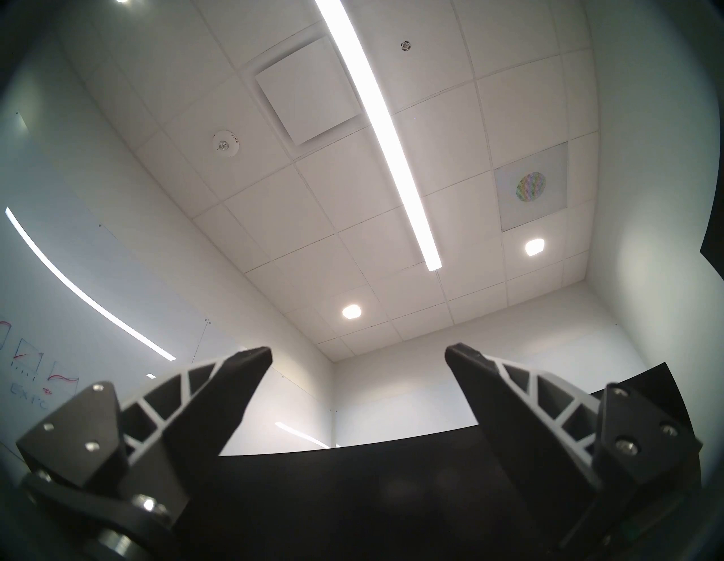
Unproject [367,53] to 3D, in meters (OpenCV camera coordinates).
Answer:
(0.039, -1.223, 1.348)

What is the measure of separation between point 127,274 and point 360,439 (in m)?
2.427

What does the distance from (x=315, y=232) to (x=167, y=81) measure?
136.9 centimetres

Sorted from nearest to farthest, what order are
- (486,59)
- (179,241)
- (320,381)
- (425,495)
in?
(425,495)
(486,59)
(179,241)
(320,381)

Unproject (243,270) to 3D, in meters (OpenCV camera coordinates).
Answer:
(-1.008, -0.071, 2.331)

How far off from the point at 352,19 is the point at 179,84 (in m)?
1.044

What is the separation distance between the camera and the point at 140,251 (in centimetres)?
147.4

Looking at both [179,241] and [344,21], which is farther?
[179,241]

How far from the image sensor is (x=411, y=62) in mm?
1388

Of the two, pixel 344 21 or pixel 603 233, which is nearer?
pixel 344 21

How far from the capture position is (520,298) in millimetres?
2828

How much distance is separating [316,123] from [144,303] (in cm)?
143.3

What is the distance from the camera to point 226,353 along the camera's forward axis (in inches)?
73.01

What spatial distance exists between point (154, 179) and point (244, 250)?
828 mm

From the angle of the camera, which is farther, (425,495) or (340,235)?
(340,235)

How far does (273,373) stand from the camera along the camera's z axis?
7.459ft

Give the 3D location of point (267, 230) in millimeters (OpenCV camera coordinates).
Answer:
(-707, -375, 2075)

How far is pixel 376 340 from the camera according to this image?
3151 millimetres

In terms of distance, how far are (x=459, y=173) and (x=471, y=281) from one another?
3.688 ft

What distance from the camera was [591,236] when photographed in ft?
7.533

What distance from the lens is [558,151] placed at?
1761 mm

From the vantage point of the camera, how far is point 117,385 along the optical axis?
108.5 cm

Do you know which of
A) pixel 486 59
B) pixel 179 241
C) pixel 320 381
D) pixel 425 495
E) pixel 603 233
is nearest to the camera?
pixel 425 495
